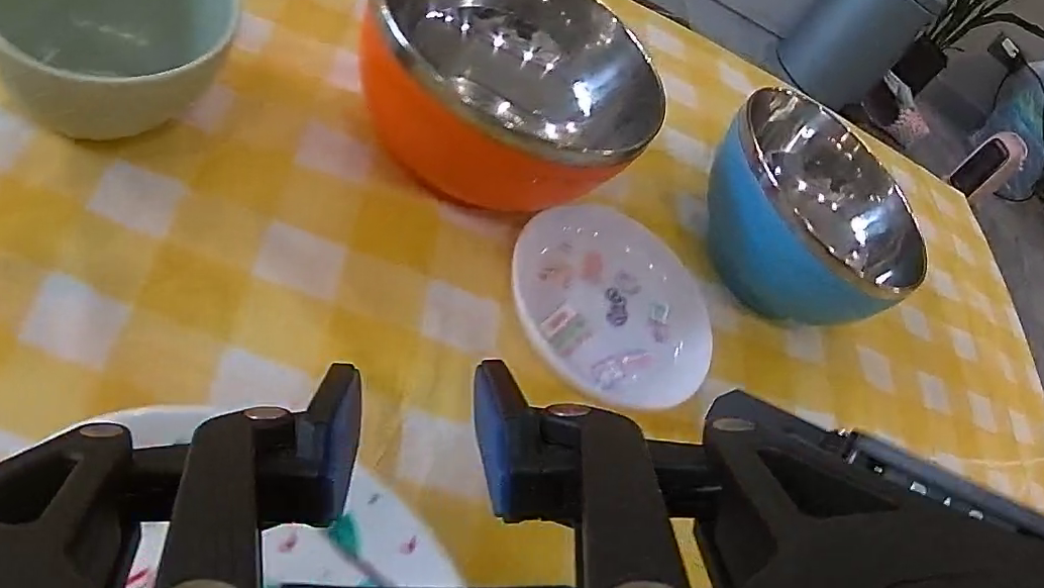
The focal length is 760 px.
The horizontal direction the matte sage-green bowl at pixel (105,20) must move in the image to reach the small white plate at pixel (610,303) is right.
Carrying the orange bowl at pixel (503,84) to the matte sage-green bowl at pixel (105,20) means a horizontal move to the left in the frame.
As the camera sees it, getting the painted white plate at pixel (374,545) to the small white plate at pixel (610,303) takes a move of 0.090 meters to the right, 0.050 meters up and 0.114 meters forward.
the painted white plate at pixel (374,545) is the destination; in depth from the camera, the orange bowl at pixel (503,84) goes closer
